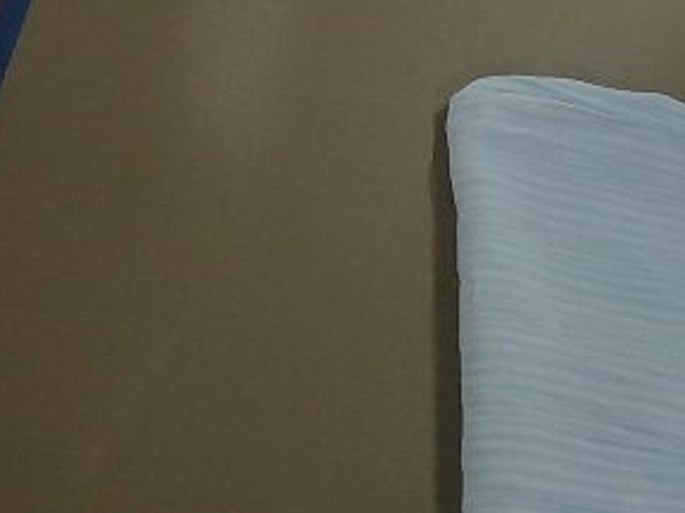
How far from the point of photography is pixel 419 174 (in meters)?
0.430

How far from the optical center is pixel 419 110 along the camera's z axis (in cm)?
44.0

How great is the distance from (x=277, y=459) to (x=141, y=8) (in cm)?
17.2

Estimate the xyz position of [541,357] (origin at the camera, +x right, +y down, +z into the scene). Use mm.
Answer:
(75, 38, 415)

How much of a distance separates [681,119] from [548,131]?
71mm

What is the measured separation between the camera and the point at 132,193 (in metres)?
0.390

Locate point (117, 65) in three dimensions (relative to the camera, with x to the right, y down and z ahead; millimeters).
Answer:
(-79, -69, 406)

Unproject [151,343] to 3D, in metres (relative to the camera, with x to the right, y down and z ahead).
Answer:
(-0.061, 0.028, 0.374)

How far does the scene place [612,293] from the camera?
17.18 inches

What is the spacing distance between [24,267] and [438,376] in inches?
5.67

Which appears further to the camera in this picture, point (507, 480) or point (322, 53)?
point (322, 53)

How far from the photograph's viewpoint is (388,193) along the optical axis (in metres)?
0.422

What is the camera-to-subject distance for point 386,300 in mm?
407

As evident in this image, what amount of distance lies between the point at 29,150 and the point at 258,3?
106 millimetres

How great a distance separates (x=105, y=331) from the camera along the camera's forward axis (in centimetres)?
37.1

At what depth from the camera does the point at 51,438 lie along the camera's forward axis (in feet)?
1.165

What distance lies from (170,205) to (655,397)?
19.7 cm

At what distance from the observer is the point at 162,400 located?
369 millimetres

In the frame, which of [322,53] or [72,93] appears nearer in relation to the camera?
[72,93]

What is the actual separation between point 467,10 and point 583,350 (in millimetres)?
154
